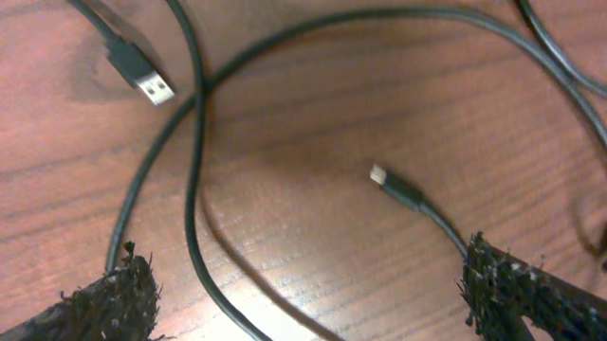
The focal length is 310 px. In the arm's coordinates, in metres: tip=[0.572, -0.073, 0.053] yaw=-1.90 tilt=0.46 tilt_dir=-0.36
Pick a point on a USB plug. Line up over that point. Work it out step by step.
USB plug: pixel (127, 58)
Where the gripper would land: (298, 242)
Error right in the image ≈ -0.081 m
Error up in the image ≈ 0.089 m
Image right, in the arm's axes = (cos(yaw), sin(yaw)) = (cos(-1.90), sin(-1.90)) = (-0.323, -0.946)
Image up, in the arm's axes = (-sin(yaw), cos(yaw)) = (0.946, -0.323)
Move = error right × image right + error up × image up = -0.081 × (-0.323, -0.946) + 0.089 × (0.946, -0.323) = (0.110, 0.048) m
New position = tip + move = (0.572, -0.073) + (0.110, 0.048) = (0.682, -0.025) m
Distance to move = √(0.110² + 0.048²) = 0.120 m
Lined up already (within 0.02 m)? 0.120 ≥ 0.02, so no
